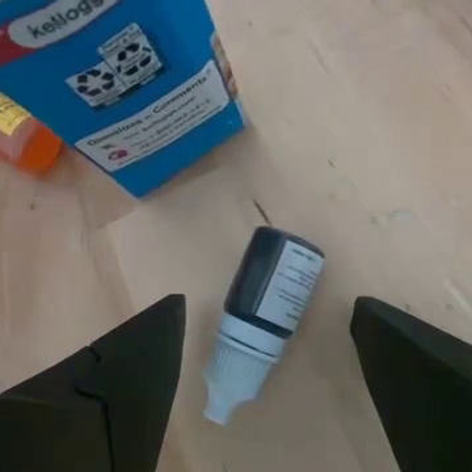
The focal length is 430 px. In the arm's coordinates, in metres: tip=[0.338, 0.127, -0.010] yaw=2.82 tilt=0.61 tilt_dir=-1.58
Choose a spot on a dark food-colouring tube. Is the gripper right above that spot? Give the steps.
Dark food-colouring tube: pixel (262, 308)
Going straight down, the gripper lands at: (280, 310)
Offset right in the image ≈ -0.002 m
Offset up in the image ≈ 0.000 m
Image right, in the arm's axes = (cos(yaw), sin(yaw)) = (cos(2.82), sin(2.82)) = (-0.949, 0.316)
Image up, in the arm's axes = (-sin(yaw), cos(yaw)) = (-0.316, -0.949)
Move = offset right × image right + offset up × image up = -0.002 × (-0.949, 0.316) + 0.000 × (-0.316, -0.949) = (0.002, -0.001) m
New position = tip + move = (0.338, 0.127) + (0.002, -0.001) = (0.340, 0.126) m
Length of the move = √(0.002² + (-0.001)²) = 0.002 m
Lined up (within 0.02 m)? 0.002 < 0.02, so yes
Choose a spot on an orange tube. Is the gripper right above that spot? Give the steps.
Orange tube: pixel (0, 125)
Going straight down, the gripper lands at: (280, 310)
Offset right in the image ≈ -0.079 m
Offset up in the image ≈ 0.053 m
Image right, in the arm's axes = (cos(yaw), sin(yaw)) = (cos(2.82), sin(2.82)) = (-0.949, 0.316)
Image up, in the arm's axes = (-sin(yaw), cos(yaw)) = (-0.316, -0.949)
Move = offset right × image right + offset up × image up = -0.079 × (-0.949, 0.316) + 0.053 × (-0.316, -0.949) = (0.058, -0.075) m
New position = tip + move = (0.338, 0.127) + (0.058, -0.075) = (0.396, 0.052) m
Length of the move = √(0.058² + (-0.075)²) = 0.095 m
Lined up (within 0.02 m)? 0.095 ≥ 0.02, so no
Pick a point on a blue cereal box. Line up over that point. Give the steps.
Blue cereal box: pixel (84, 79)
Going straight down, the gripper lands at: (280, 310)
Offset right in the image ≈ -0.030 m
Offset up in the image ≈ 0.040 m
Image right, in the arm's axes = (cos(yaw), sin(yaw)) = (cos(2.82), sin(2.82)) = (-0.949, 0.316)
Image up, in the arm's axes = (-sin(yaw), cos(yaw)) = (-0.316, -0.949)
Move = offset right × image right + offset up × image up = -0.030 × (-0.949, 0.316) + 0.040 × (-0.316, -0.949) = (0.016, -0.047) m
New position = tip + move = (0.338, 0.127) + (0.016, -0.047) = (0.354, 0.080) m
Length of the move = √(0.016² + (-0.047)²) = 0.050 m
Already lined up (within 0.02 m)? 0.050 ≥ 0.02, so no
